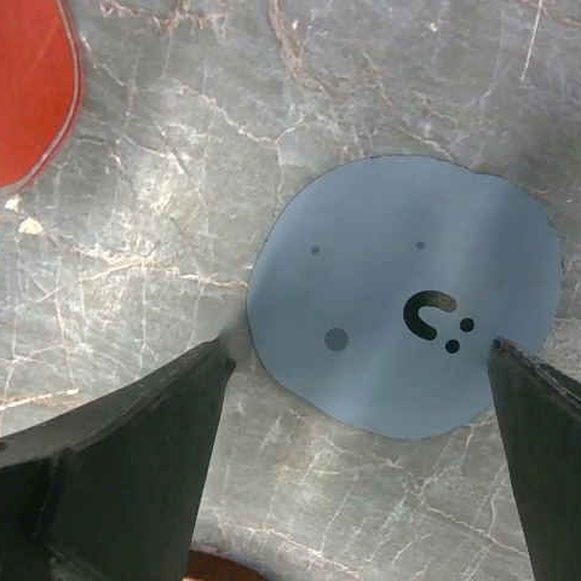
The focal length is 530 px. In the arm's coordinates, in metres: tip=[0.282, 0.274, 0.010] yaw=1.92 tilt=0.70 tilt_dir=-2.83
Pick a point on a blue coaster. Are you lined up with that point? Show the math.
Blue coaster: pixel (407, 269)
Spot straight below the gripper: (354, 346)
Offset right in the picture ≈ 0.015 m
Offset up in the picture ≈ 0.023 m
Picture right, in the arm's axes = (cos(yaw), sin(yaw)) = (cos(1.92), sin(1.92)) = (-0.342, 0.940)
Picture up, in the arm's axes = (-sin(yaw), cos(yaw)) = (-0.940, -0.342)
Move = offset right · picture right + offset up · picture up = 0.015 · (-0.342, 0.940) + 0.023 · (-0.940, -0.342) = (-0.027, 0.006) m
New position = tip + move = (0.282, 0.274) + (-0.027, 0.006) = (0.255, 0.280) m
Length of the move = √((-0.027)² + 0.006²) = 0.028 m
Lined up (within 0.02 m)? 0.028 ≥ 0.02, so no
